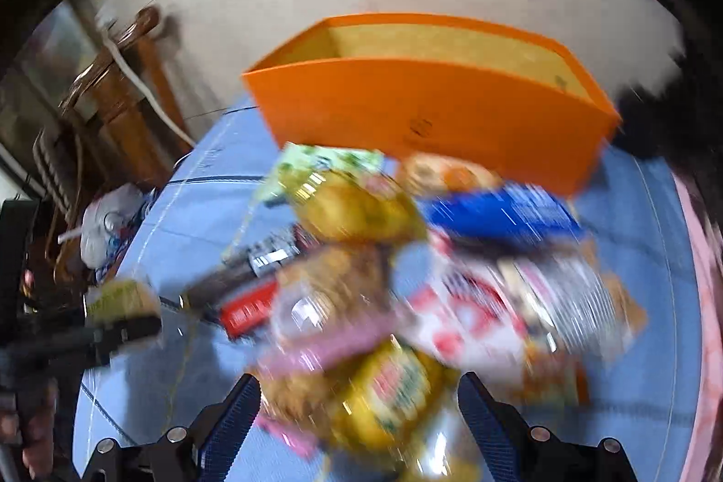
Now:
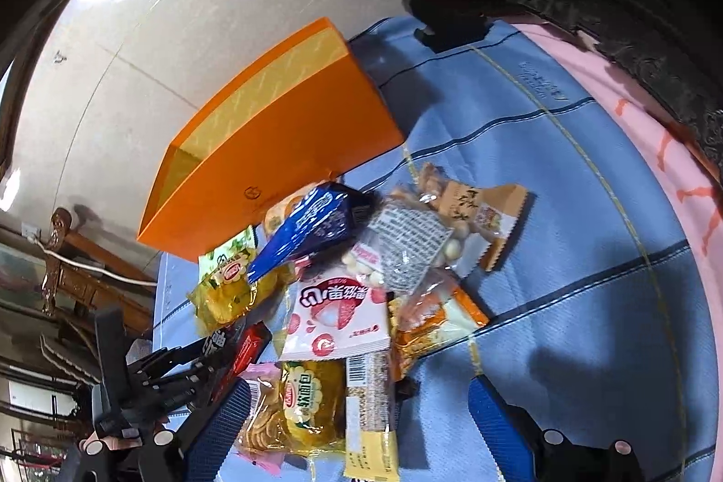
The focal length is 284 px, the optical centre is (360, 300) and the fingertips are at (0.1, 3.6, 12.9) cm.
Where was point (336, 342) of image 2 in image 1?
[465, 350]
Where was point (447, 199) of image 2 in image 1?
[609, 286]
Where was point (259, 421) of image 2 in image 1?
[313, 385]
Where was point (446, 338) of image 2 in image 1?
[549, 398]
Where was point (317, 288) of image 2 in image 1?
[465, 278]
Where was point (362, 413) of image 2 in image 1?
[458, 439]
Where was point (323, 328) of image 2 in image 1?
[457, 326]
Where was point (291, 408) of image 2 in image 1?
[380, 396]
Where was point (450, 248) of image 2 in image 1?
[605, 329]
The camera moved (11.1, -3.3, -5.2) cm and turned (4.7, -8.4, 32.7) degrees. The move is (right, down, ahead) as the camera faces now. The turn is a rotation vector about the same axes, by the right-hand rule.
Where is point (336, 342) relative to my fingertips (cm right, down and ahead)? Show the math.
Match in image 1: (465, 350)
Lens distortion: small
Corrected for the turn = (465, 350) rotated by (-4.7, 8.4, -32.7) degrees = (533, 295)
Shift in x = 533 - 336 = 197 px
Pixels from centre = 533 - 360 = 173 px
Depth = (focal length * move right - pixels from centre * move ahead) / shift = (284 * 11.1 - 173 * (-5.2)) / 197 = (3152.4 - (-899.6)) / 197 = 4052 / 197 = 20.6 cm
Right of the camera = (x - centre x) * depth / focal length = (336 - 360) * 20.6 / 284 = -1.7 cm
Down from the camera = (y - centre y) * depth / focal length = (342 - 300) * 20.6 / 284 = 3.0 cm
Offset = (right, down, depth) - fingertips = (-1.7, 3.0, 20.6) - (0.1, 3.6, 12.9) = (-1.8, -0.6, 7.7) cm
Between the fingers? no
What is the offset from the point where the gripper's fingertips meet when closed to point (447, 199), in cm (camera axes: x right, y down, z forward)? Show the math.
Match in image 1: (609, 286)
Lens distortion: too large to triangulate
Estimated depth ~ 18.1 cm
Right of the camera ~ 6.0 cm
Down from the camera ~ -7.0 cm
Offset = (right, down, depth) - fingertips = (6.0, -7.0, 18.1) - (0.1, 3.6, 12.9) = (5.9, -10.6, 5.2) cm
Between the fingers? no
